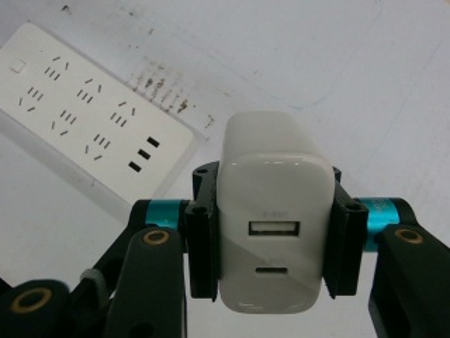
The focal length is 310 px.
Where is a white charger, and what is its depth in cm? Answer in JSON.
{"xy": [276, 182], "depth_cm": 8.1}
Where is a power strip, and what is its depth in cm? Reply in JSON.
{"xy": [78, 109], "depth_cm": 29.1}
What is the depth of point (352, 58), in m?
0.326
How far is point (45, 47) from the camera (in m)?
0.302
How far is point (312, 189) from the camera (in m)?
0.082
